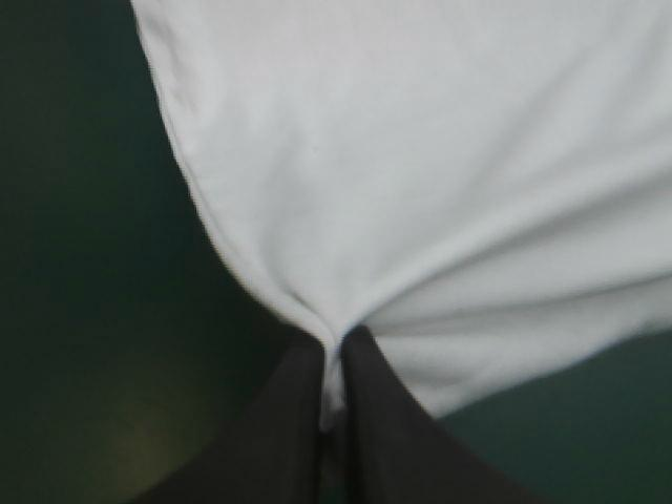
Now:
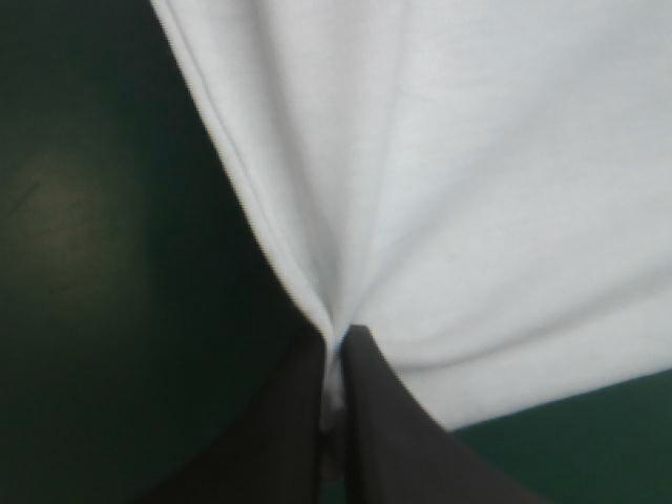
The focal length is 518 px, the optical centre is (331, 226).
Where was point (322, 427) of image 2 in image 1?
on the gripper
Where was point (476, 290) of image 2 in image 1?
out of view
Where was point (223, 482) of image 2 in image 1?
on the gripper
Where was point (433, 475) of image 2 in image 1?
on the gripper
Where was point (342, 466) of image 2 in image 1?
on the gripper
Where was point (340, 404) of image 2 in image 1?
on the gripper
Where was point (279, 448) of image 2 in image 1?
on the gripper
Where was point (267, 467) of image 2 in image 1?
on the gripper
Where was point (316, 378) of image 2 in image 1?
on the gripper
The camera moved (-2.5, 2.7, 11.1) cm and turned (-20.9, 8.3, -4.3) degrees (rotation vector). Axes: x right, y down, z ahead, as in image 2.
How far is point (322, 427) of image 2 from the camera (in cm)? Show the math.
Match in image 1: it moves with the camera, so can't triangulate
Depth ≈ 10.2 cm
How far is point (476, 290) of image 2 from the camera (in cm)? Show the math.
Match in image 1: out of view, so can't triangulate
Depth ≈ 15.8 cm
